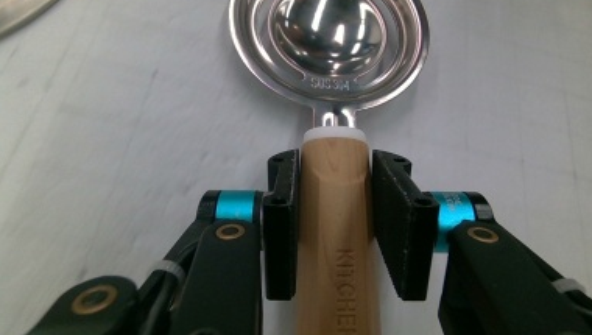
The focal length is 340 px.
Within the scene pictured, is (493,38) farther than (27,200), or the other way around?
(493,38)

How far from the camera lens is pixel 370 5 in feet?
0.385

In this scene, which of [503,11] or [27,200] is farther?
[503,11]

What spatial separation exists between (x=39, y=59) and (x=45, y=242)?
2.40 inches

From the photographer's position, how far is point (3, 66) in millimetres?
110

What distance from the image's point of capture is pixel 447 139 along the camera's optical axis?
0.128 meters

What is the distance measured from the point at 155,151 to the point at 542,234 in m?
0.139

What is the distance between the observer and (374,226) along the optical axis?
90 mm

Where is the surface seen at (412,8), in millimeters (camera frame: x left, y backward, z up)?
(-42, -119, 57)

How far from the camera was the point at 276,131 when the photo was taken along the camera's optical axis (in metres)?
0.118

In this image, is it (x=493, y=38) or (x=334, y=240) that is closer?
(x=334, y=240)

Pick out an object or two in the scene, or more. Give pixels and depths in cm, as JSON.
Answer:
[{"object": "round slotted bowl", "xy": [329, 36], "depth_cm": 11.0}, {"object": "wooden handle", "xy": [335, 226], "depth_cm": 8.5}]

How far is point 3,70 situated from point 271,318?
115 millimetres

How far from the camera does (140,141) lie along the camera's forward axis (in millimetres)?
109

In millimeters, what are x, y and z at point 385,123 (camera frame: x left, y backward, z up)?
(-34, -126, 16)

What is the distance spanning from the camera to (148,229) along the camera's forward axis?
0.101m

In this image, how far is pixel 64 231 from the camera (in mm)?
97

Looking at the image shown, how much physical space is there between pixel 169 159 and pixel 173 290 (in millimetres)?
56
